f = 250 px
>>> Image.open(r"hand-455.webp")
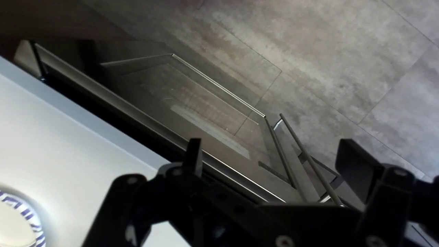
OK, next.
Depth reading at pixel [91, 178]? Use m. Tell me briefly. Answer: The z-distance from the camera to pixel [91, 178] is 0.349 m.
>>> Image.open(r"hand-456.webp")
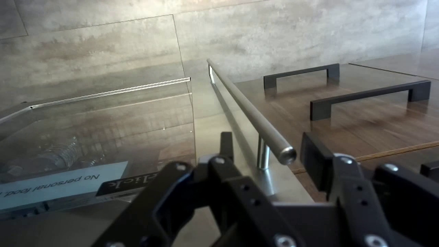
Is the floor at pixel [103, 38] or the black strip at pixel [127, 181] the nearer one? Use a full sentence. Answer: The nearer to the camera, of the floor at pixel [103, 38] and the black strip at pixel [127, 181], is the black strip.
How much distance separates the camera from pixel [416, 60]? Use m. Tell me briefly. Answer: The depth of pixel [416, 60] is 0.731 m.
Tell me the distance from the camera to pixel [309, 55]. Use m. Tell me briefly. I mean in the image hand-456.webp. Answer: The scene depth at pixel [309, 55] is 0.917 m.
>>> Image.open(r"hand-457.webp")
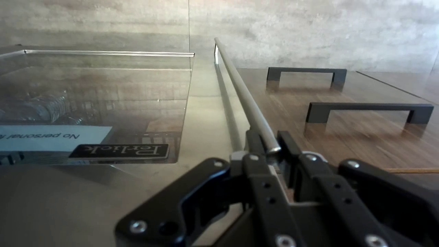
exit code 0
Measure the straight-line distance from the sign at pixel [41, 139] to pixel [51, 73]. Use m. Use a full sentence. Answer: Pixel [51, 73] lies at a distance from the sign at pixel [41, 139] of about 0.498 m.
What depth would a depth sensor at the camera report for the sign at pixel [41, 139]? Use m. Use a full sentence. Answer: The photo places the sign at pixel [41, 139] at a depth of 0.273 m.
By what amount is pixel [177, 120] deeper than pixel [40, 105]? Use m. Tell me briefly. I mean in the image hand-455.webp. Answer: The extra depth of pixel [177, 120] over pixel [40, 105] is 0.139 m.
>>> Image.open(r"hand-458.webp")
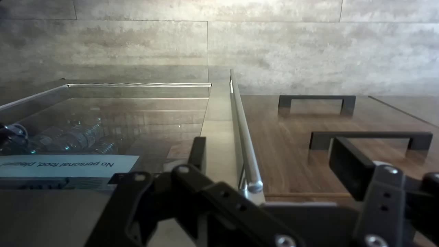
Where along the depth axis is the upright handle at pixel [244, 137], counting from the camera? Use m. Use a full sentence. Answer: Along the camera's viewing axis, the upright handle at pixel [244, 137] is 0.284 m out.
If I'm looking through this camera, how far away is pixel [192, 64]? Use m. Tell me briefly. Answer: The scene depth at pixel [192, 64] is 0.919 m.
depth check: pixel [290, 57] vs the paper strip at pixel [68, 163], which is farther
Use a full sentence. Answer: Between pixel [290, 57] and the paper strip at pixel [68, 163], the greater distance from the camera belongs to pixel [290, 57].
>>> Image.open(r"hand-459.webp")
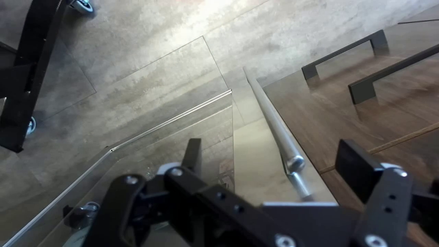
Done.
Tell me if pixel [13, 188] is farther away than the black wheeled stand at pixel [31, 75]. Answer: yes
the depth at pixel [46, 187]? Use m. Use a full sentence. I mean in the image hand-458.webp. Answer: Relative to the camera, pixel [46, 187] sits at a depth of 0.305 m.
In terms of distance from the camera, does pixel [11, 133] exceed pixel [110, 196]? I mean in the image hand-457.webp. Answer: yes
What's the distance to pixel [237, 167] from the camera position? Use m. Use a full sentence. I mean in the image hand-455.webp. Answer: As far as I can tell, pixel [237, 167] is 0.436 m from the camera.
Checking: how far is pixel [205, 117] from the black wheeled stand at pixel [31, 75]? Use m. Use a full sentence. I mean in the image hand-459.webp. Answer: The distance of pixel [205, 117] from the black wheeled stand at pixel [31, 75] is about 0.558 m.
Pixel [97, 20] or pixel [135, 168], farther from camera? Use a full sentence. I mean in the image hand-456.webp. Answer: Comparing how far pixel [97, 20] and pixel [135, 168] are from the camera, the farther is pixel [97, 20].
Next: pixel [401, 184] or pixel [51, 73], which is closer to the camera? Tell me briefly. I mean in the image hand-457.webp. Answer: Depth-wise, of pixel [401, 184] and pixel [51, 73], the nearer is pixel [401, 184].
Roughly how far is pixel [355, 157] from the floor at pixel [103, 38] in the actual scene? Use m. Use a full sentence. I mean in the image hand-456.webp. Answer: From pixel [355, 157] to the floor at pixel [103, 38] it is 0.813 m.
